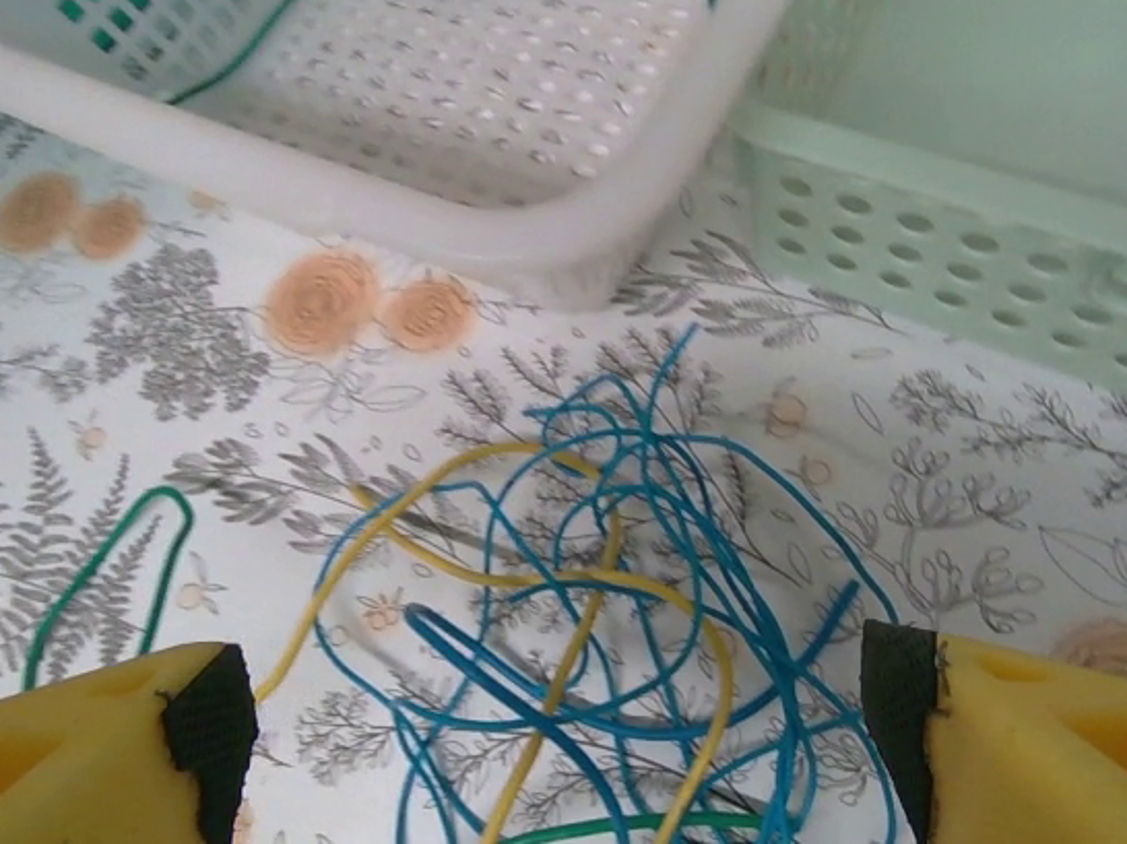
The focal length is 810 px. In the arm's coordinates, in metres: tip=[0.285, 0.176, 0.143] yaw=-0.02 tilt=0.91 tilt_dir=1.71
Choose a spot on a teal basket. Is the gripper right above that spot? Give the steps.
Teal basket: at (971, 122)
Going straight down, the gripper lands at: (660, 722)
Error right in the picture ≈ 0.115 m
Error up in the picture ≈ 0.173 m
Picture right, in the arm's axes = (cos(yaw), sin(yaw)) = (cos(-0.02), sin(-0.02)) = (1.000, -0.020)
Picture up, in the arm's axes = (-sin(yaw), cos(yaw)) = (0.020, 1.000)
Move = error right × picture right + error up × picture up = 0.115 × (1.000, -0.020) + 0.173 × (0.020, 1.000) = (0.118, 0.171) m
Target = tip + move = (0.285, 0.176) + (0.118, 0.171) = (0.403, 0.347) m
Distance to move = √(0.118² + 0.171²) = 0.208 m
Lined up (within 0.02 m)? 0.208 ≥ 0.02, so no
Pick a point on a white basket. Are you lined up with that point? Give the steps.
White basket: at (517, 85)
Going straight down, the gripper lands at: (660, 722)
Error right in the picture ≈ -0.035 m
Error up in the picture ≈ 0.216 m
Picture right, in the arm's axes = (cos(yaw), sin(yaw)) = (cos(-0.02), sin(-0.02)) = (1.000, -0.020)
Picture up, in the arm's axes = (-sin(yaw), cos(yaw)) = (0.020, 1.000)
Move = error right × picture right + error up × picture up = -0.035 × (1.000, -0.020) + 0.216 × (0.020, 1.000) = (-0.031, 0.217) m
Target = tip + move = (0.285, 0.176) + (-0.031, 0.217) = (0.254, 0.393) m
Distance to move = √((-0.031)² + 0.217²) = 0.219 m
Lined up (within 0.02 m)? 0.219 ≥ 0.02, so no
